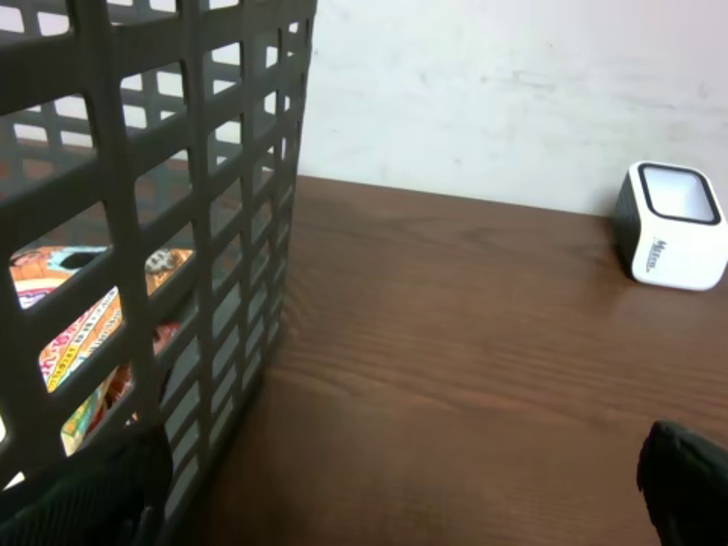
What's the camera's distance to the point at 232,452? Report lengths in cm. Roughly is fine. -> About 28 centimeters
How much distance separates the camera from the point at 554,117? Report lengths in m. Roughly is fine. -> About 0.55 meters
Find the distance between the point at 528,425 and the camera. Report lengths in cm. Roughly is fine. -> About 31 centimeters
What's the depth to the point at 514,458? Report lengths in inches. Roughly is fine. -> About 11 inches
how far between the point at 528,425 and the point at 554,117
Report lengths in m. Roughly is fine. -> About 0.38 meters
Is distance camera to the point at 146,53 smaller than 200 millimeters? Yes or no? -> Yes
